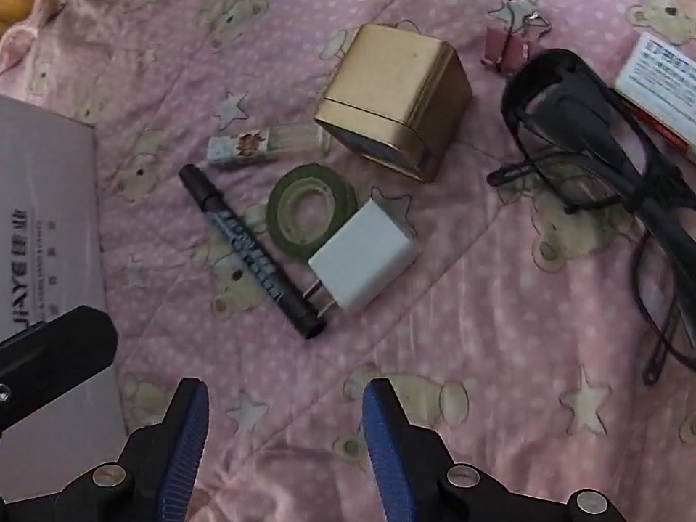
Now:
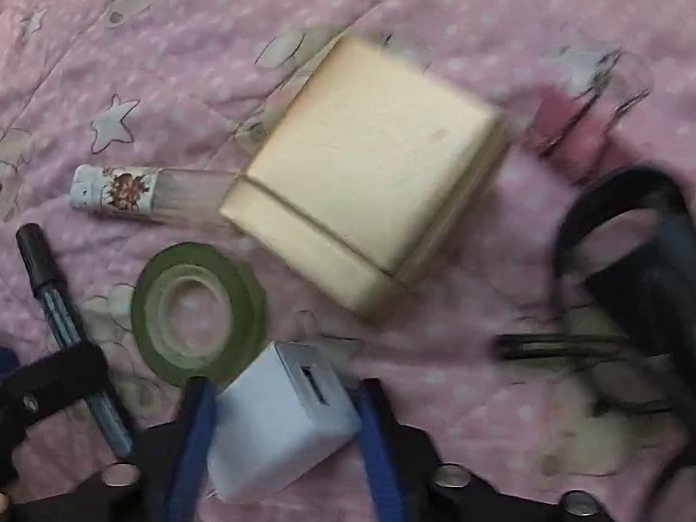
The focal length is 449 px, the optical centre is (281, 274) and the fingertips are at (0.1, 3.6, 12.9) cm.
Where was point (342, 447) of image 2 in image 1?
[410, 265]
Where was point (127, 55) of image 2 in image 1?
[231, 67]
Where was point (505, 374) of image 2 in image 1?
[502, 198]
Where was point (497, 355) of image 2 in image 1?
[492, 185]
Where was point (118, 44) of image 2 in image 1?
[223, 61]
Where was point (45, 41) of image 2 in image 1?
[162, 68]
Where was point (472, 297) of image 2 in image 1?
[471, 156]
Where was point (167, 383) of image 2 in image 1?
[296, 258]
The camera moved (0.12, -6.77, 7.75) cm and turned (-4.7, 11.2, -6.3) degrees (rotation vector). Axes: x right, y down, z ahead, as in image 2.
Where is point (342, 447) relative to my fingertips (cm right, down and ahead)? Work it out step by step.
In image 1: (410, 265)
Lens distortion: small
Without the rotation = (410, 265) rotated by (4.7, -11.2, 6.3) degrees = (322, 238)
Shift in y = 238 - 447 = -209 px
Pixels from centre = 238 - 274 = -36 px
Depth = (focal length × move down - pixels from centre × move ahead) / shift = (449 × (-6.77) - (-36) × 7.75) / (-209) = (-3039.73 - (-279)) / (-209) = -2760.73 / (-209) = 13.2 cm
Right of the camera ≈ 1.9 cm
Down from the camera ≈ 5.4 cm
From the fingertips = (right, down, depth) - fingertips = (1.9, 5.4, 13.2) - (0.1, 3.6, 12.9) = (1.8, 1.8, 0.3) cm
Between the fingers? maybe
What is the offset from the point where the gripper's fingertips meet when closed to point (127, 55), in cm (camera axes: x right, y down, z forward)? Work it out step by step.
In image 1: (231, 67)
Lens distortion: large, but it has little effect on this depth
Without the rotation = (231, 67) rotated by (4.7, -11.2, 6.3) degrees = (162, 2)
Shift in y = 2 - 55 = -53 px
Pixels from centre = 2 - 274 = -272 px
Depth = (focal length × move down - pixels from centre × move ahead) / shift = (449 × (-6.77) - (-272) × 7.75) / (-53) = (-3039.73 - (-2108)) / (-53) = -931.73 / (-53) = 17.6 cm
Right of the camera ≈ -6.9 cm
Down from the camera ≈ -9.9 cm
From the fingertips = (right, down, depth) - fingertips = (-6.9, -9.9, 17.6) - (0.1, 3.6, 12.9) = (-7.0, -13.5, 4.7) cm
Between the fingers? no
